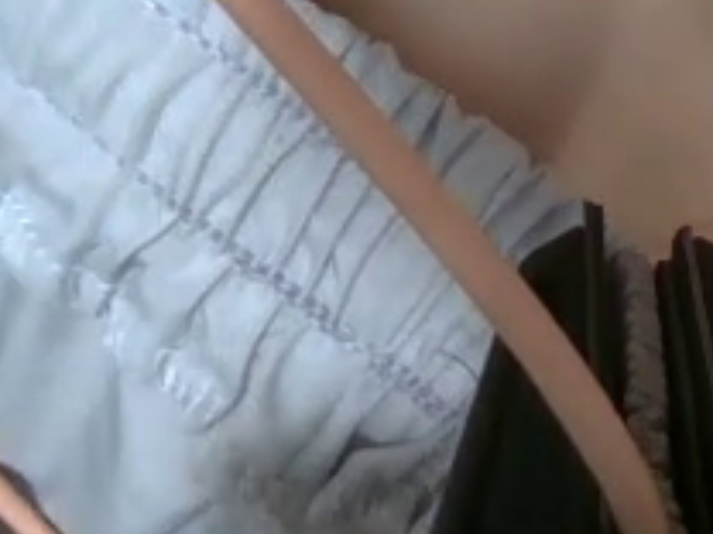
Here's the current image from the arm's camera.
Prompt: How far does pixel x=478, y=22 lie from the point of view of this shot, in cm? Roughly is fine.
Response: The camera sees pixel x=478, y=22 at a depth of 39cm.

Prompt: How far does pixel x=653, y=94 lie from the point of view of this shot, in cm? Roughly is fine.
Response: The camera sees pixel x=653, y=94 at a depth of 41cm.

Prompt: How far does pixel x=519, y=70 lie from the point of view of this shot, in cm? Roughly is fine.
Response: The camera sees pixel x=519, y=70 at a depth of 41cm.

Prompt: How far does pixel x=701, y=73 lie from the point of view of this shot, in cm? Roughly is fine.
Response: The camera sees pixel x=701, y=73 at a depth of 40cm.

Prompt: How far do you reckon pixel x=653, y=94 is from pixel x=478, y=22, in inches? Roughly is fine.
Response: A string stretched from pixel x=653, y=94 to pixel x=478, y=22 would measure 3in.

